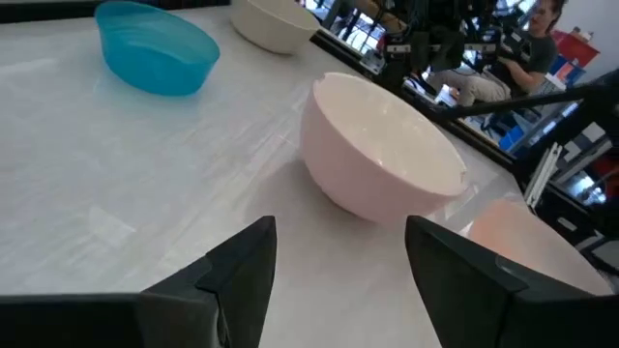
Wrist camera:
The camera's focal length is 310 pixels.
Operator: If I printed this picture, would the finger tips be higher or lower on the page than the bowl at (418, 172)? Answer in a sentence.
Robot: In the picture, the finger tips appear lower than the bowl at (418, 172).
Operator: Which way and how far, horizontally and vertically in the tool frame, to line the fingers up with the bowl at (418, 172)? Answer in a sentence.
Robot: The sideways and vertical offset from the gripper's axis to the bowl at (418, 172) is 0.111 meters right and 0.062 meters down.
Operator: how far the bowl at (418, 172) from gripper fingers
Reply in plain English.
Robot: Straight-line range from the fingertips to the bowl at (418, 172): 0.275 meters.
